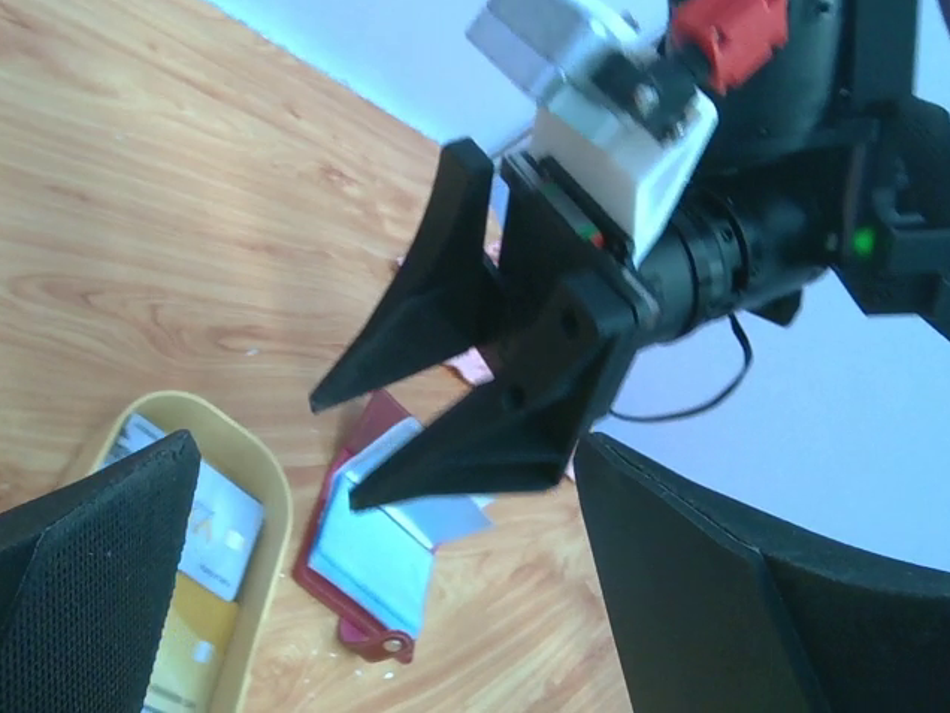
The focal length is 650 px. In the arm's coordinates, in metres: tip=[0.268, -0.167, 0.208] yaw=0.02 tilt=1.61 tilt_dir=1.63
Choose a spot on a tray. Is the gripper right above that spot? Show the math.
Tray: at (175, 410)
Going straight down, the gripper lands at: (21, 642)
Error right in the picture: about 0.018 m
Error up in the picture: about 0.110 m
Picture right, in the arm's axes = (cos(yaw), sin(yaw)) = (cos(0.02), sin(0.02)) = (1.000, 0.020)
Picture up, in the arm's axes = (-sin(yaw), cos(yaw)) = (-0.020, 1.000)
Move = error right * picture right + error up * picture up = 0.018 * (1.000, 0.020) + 0.110 * (-0.020, 1.000) = (0.016, 0.110) m
Target = tip + move = (0.268, -0.167) + (0.016, 0.110) = (0.284, -0.057) m
Length of the move = sqrt(0.016^2 + 0.110^2) = 0.111 m
Lined up (within 0.02 m)? 0.111 >= 0.02, so no
